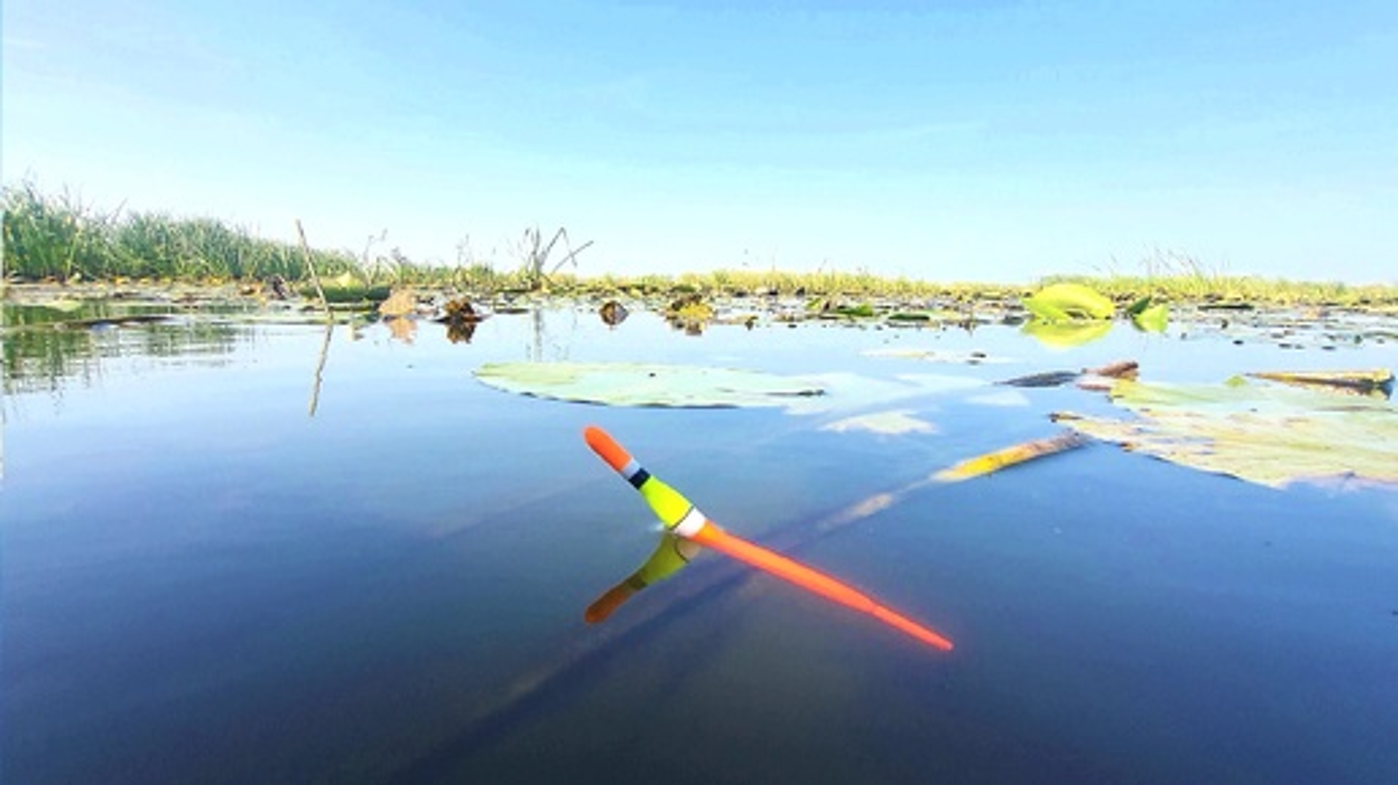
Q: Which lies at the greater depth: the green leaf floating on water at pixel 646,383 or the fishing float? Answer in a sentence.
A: The green leaf floating on water is the farther one.
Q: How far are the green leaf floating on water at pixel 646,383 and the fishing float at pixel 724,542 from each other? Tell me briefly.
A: Somewhere around 27.9 centimetres.
